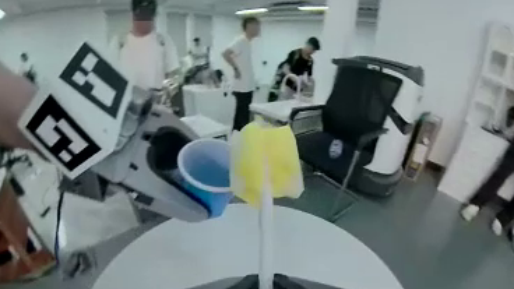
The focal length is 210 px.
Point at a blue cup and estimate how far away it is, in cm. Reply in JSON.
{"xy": [204, 161], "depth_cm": 23.1}
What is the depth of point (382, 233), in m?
1.363
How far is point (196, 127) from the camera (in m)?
1.355
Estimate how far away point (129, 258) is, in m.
0.311
